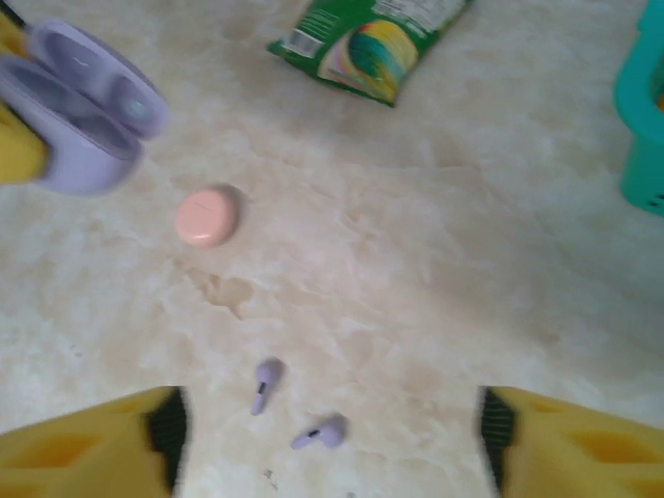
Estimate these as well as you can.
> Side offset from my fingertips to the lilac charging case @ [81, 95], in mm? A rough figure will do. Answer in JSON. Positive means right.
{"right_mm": -85}
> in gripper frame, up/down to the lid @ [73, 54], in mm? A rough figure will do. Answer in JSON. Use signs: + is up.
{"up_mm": 74}
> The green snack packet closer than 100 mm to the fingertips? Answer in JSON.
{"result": false}
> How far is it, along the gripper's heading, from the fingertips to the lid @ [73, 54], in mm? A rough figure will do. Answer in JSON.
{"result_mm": 82}
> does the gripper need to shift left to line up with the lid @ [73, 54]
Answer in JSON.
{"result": true}
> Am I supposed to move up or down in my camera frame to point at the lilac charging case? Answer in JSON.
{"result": "up"}
